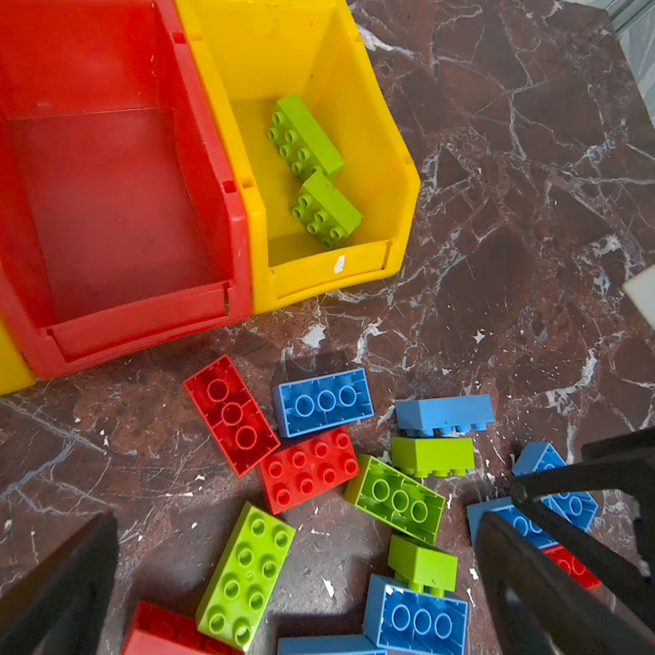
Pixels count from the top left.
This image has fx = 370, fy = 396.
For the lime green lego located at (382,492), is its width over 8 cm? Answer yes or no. no
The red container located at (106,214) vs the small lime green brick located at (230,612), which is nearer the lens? the small lime green brick
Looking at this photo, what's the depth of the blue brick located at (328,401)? about 25.0 cm
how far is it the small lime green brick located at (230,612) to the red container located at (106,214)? about 24.2 cm
